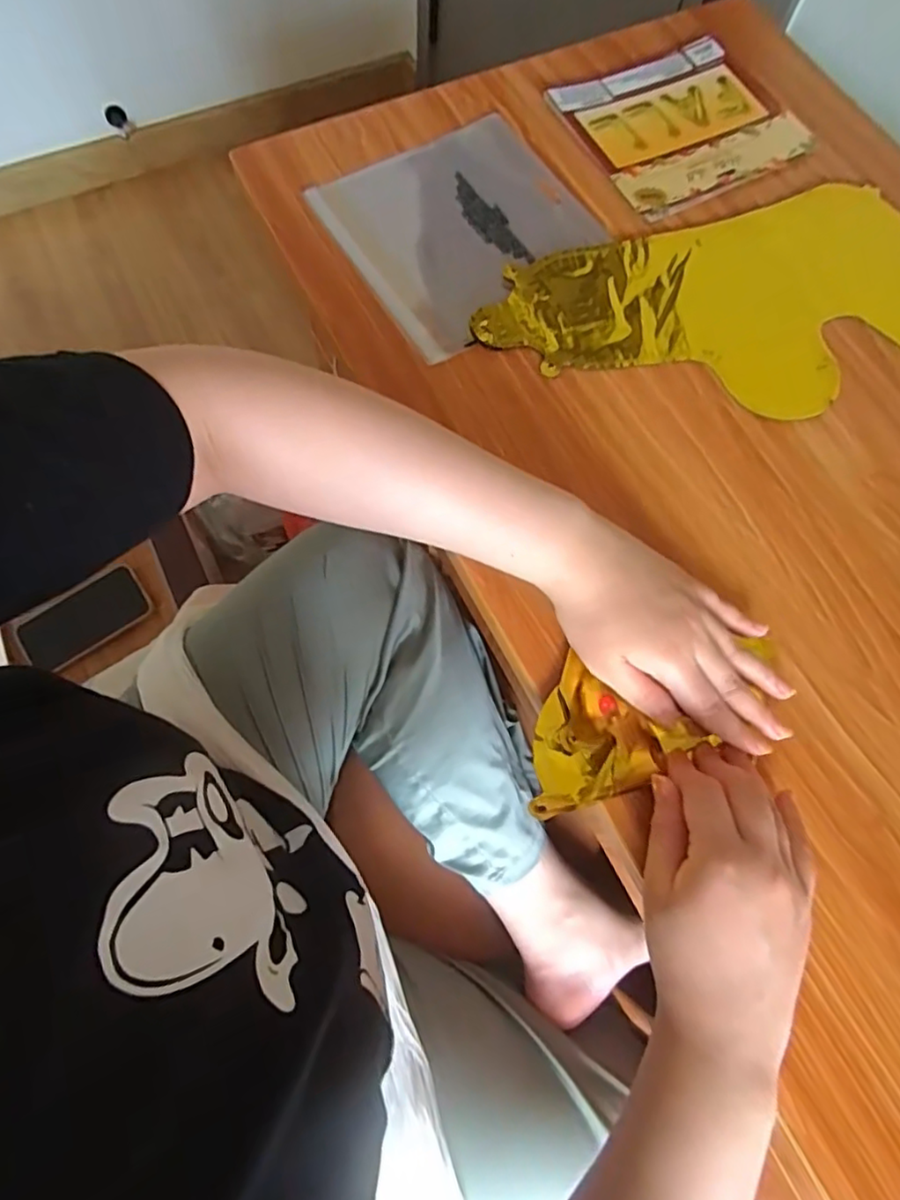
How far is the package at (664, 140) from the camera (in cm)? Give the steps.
Opposite edges: (547, 91), (812, 142)
Physical size across the line of sight ≈ 24.2 cm
Size in the image = sqrt((812 - 547)^2 + (142 - 91)^2) = 270 px
Focal length ≈ 620 px
Depth = focal length * physical size / size in the image = 620 * 24.2 / 270 = 55.6 cm
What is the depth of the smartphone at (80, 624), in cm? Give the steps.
Opposite edges: (8, 654), (135, 579)
Physical size across the line of sight ≈ 16.9 cm
Size in the image = sqrt((135 - 8)^2 + (654 - 579)^2) = 147 px
Depth = focal length * physical size / size in the image = 620 * 16.9 / 147 = 71.3 cm
